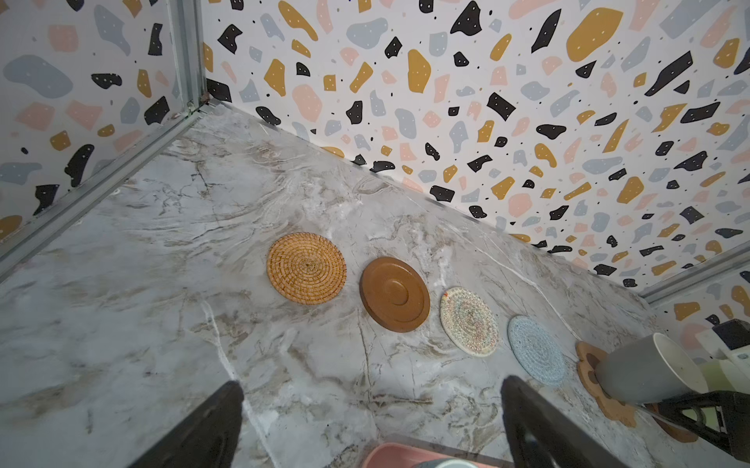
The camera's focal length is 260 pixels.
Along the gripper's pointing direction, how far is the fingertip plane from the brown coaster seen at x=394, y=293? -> 25.4 centimeters
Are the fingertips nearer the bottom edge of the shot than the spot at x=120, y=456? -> no
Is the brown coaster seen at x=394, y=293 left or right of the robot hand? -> right
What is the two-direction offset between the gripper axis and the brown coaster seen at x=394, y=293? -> 3.9 centimeters to the right, then 14.2 centimeters down
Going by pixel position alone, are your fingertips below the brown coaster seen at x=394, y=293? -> yes
